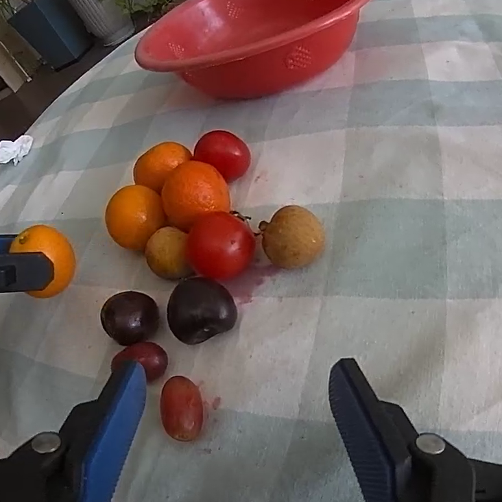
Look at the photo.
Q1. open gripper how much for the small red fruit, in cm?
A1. Roughly 1.9cm.

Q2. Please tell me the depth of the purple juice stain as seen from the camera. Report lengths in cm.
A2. Roughly 18.7cm.

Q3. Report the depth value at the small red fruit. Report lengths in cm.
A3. Roughly 15.1cm.

